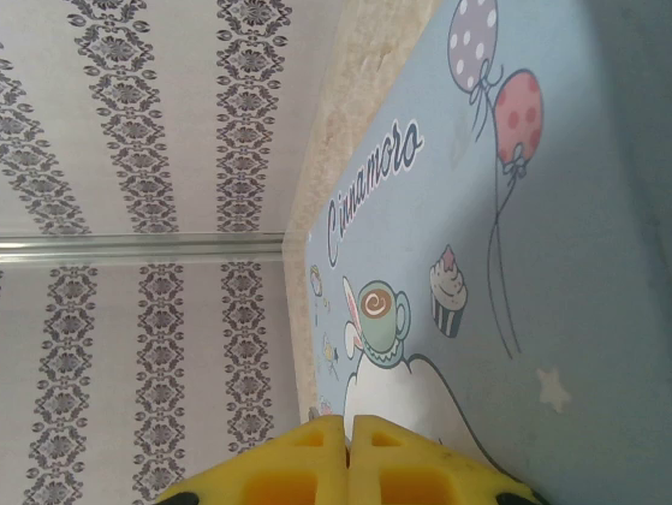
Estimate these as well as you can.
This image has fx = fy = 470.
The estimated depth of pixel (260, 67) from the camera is 20.5 inches.
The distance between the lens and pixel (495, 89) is 3.1 inches.
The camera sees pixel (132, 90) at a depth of 20.8 inches.
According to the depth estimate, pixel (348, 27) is 15.7 inches from the camera.
